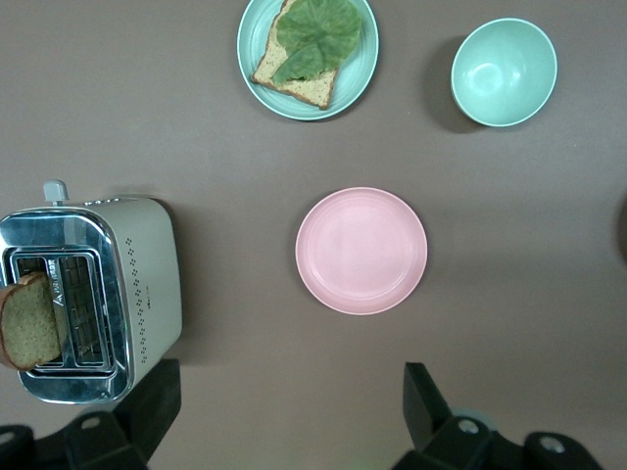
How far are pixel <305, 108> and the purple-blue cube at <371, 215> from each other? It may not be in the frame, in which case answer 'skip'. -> skip
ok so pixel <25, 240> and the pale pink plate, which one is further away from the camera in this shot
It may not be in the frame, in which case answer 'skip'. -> The pale pink plate.
